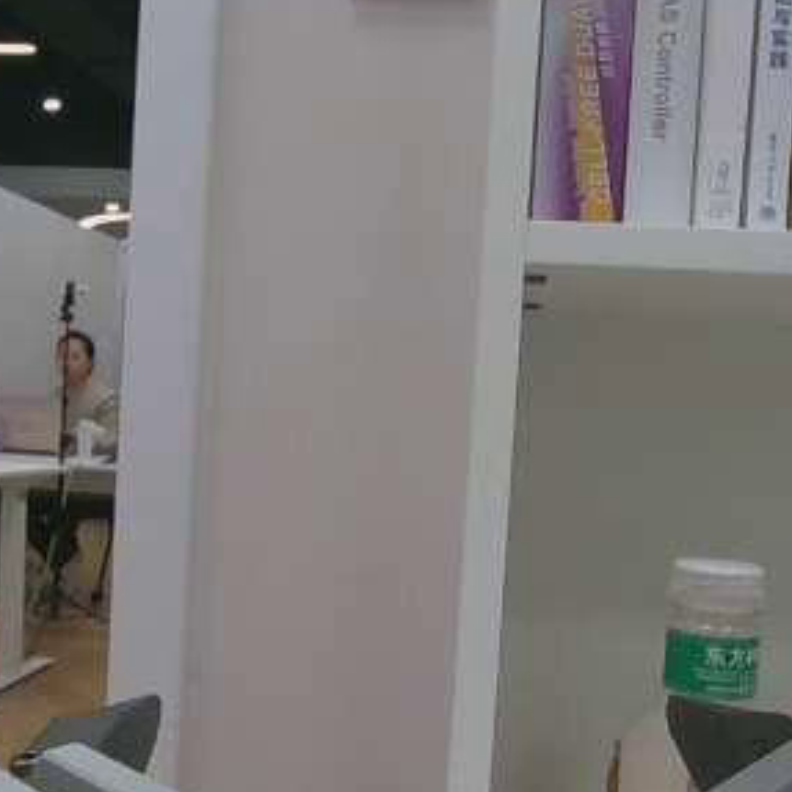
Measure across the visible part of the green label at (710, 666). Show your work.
Real span: about 3.9 cm
Opposite edges: (667, 662), (757, 671)
Apparent span = sqrt((757 - 667)^2 + (671 - 662)^2) = 90 px
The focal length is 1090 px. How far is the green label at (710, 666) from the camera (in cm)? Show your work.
Distance from the camera = focal length * real span / apparent span = 1090 * 3.9 / 90 = 47.2 cm
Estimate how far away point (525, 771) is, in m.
0.704
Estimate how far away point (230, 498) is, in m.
0.739
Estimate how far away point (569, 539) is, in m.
0.693
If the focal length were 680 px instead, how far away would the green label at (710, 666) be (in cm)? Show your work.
Distance from the camera = focal length * real span / apparent span = 680 * 3.9 / 90 = 29.5 cm
